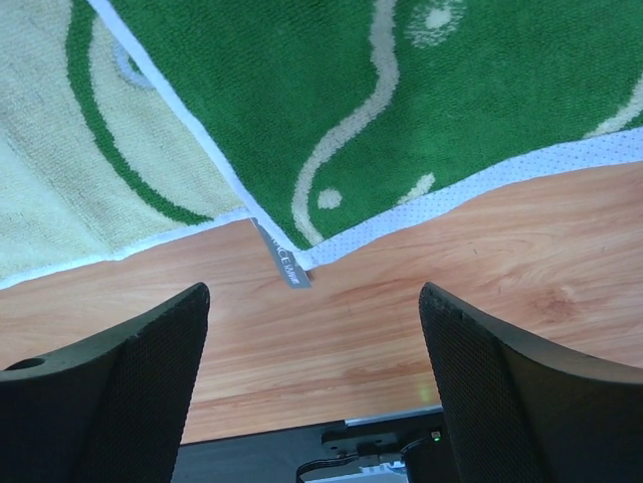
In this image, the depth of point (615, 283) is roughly 23.9 centimeters.
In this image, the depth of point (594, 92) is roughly 14.6 centimeters.
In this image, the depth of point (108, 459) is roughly 7.8 centimeters.
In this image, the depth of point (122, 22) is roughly 12.6 centimeters.
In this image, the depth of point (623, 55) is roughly 13.9 centimeters.
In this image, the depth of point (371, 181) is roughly 17.3 centimeters.
